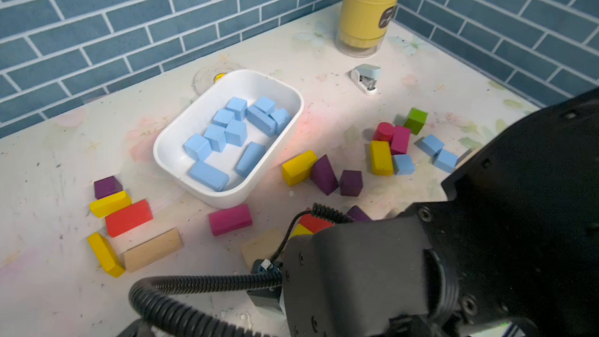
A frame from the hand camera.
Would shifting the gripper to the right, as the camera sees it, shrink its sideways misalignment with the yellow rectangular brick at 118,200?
no
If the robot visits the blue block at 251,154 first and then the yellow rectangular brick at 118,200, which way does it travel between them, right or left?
left
